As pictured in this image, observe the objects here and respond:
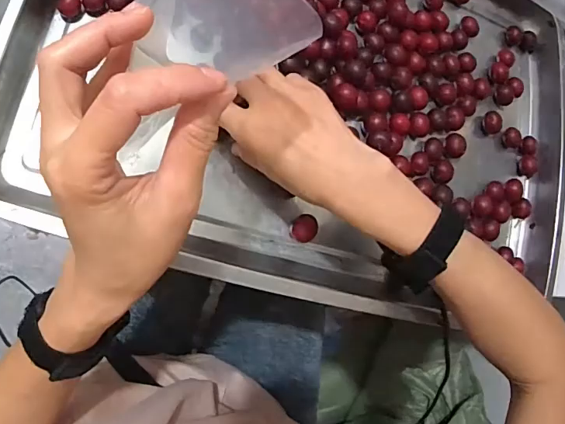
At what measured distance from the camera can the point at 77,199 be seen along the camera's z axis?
0.176 metres

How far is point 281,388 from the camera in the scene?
547 mm

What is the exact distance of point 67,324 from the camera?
9.06 inches

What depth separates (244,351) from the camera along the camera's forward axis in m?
0.553

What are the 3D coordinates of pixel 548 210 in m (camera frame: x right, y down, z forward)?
(0.306, 0.008, 0.481)

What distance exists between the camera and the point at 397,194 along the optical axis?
316 mm

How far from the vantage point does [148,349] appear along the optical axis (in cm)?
53.4

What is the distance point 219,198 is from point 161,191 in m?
0.210

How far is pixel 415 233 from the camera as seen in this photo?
1.033ft

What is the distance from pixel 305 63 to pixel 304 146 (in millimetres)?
126

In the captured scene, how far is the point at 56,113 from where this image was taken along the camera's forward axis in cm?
17.9

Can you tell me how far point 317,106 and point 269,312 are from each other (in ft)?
0.956

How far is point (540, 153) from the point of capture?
0.493 metres

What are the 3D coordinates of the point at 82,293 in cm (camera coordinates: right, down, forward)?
(-9.6, 4.2, 22.0)

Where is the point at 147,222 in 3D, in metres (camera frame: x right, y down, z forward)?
(-0.058, 0.005, 0.199)
